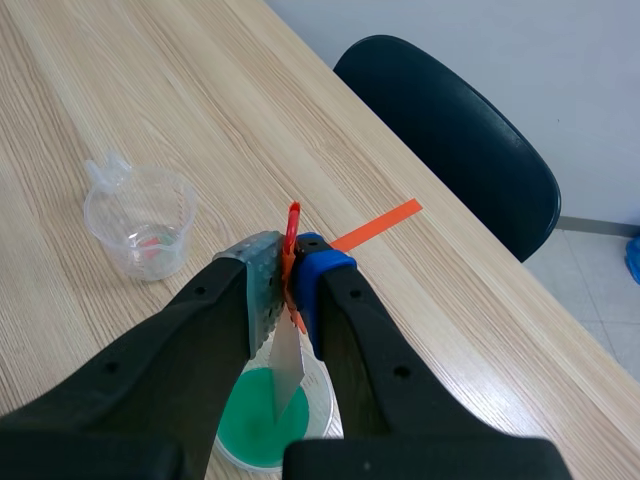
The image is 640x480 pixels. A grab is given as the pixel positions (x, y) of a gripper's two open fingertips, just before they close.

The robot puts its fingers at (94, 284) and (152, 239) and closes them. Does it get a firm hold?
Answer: Yes

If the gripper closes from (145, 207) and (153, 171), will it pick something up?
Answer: Yes

